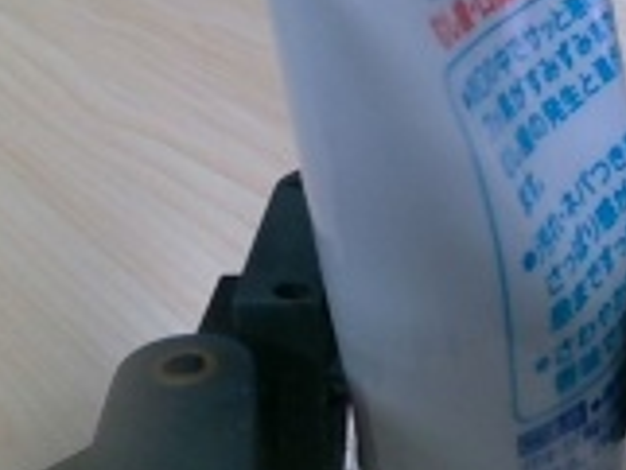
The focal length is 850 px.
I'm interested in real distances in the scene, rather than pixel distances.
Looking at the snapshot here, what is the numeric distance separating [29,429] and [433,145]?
22.7cm

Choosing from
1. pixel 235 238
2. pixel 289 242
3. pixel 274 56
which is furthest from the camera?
pixel 274 56

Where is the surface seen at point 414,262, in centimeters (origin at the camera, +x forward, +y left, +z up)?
(7.2, -0.9, -0.2)

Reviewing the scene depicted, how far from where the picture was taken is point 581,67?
0.073m

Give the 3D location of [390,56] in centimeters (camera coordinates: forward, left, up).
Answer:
(6.6, -0.6, 1.4)

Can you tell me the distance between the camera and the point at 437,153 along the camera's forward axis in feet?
0.225

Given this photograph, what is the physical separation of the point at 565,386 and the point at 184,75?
307 millimetres

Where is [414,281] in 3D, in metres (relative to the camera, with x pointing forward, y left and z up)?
(0.073, -0.009, -0.004)

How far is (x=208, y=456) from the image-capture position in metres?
0.063

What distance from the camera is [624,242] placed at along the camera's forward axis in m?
0.080

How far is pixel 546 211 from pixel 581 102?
11 mm

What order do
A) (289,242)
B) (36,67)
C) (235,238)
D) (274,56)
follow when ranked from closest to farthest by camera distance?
1. (289,242)
2. (235,238)
3. (274,56)
4. (36,67)

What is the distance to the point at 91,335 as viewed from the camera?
284 millimetres

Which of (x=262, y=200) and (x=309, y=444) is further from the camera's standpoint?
(x=262, y=200)

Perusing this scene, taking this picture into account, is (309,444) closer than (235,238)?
Yes

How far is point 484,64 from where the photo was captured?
6.8 cm

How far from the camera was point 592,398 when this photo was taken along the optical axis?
80 mm

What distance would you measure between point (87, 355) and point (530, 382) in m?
0.223

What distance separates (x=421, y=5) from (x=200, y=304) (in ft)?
0.738

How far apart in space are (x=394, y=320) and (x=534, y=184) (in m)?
0.017

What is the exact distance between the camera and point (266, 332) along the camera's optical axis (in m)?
0.079

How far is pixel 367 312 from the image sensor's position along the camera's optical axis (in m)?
0.076

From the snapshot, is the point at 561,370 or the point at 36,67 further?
the point at 36,67
